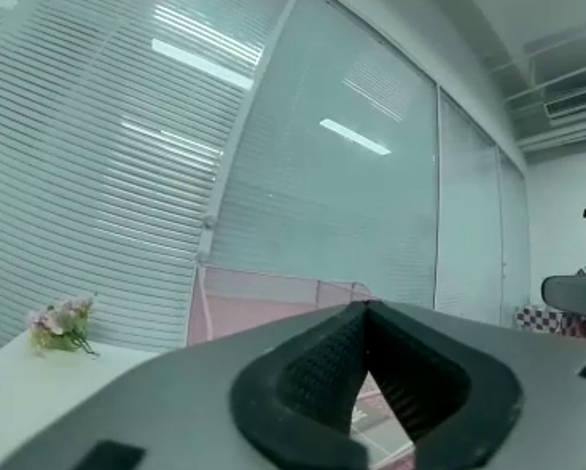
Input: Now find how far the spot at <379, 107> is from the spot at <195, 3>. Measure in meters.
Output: 0.902 m
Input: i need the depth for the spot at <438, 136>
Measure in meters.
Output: 1.177 m
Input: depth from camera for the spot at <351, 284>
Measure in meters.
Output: 0.507 m
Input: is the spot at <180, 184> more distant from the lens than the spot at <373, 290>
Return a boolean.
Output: False
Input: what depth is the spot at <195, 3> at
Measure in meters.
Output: 0.635 m
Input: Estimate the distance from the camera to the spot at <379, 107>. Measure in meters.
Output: 0.977 m
